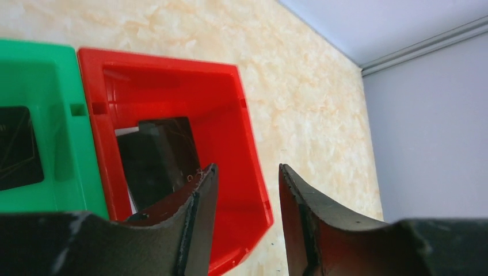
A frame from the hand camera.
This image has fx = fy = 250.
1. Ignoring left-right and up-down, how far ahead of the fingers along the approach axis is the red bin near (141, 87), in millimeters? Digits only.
75
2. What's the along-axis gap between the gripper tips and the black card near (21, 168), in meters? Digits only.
0.008
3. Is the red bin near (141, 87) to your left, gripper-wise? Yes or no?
yes
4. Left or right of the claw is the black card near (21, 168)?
left
